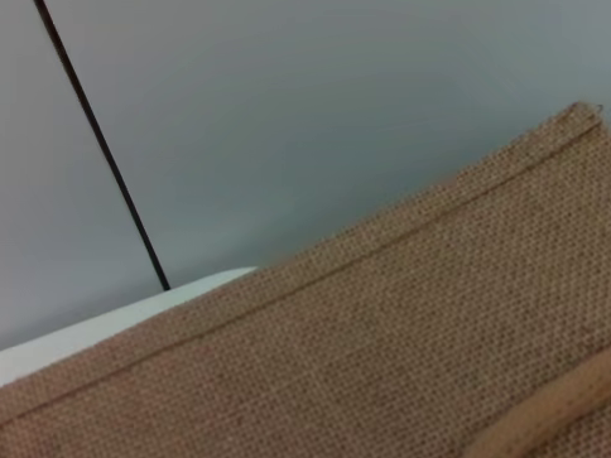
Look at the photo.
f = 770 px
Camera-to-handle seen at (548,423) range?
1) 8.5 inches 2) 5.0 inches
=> 1
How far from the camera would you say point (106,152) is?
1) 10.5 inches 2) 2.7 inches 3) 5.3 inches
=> 1
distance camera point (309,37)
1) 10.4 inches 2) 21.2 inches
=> 1
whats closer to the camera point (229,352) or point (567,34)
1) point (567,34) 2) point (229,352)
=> 2
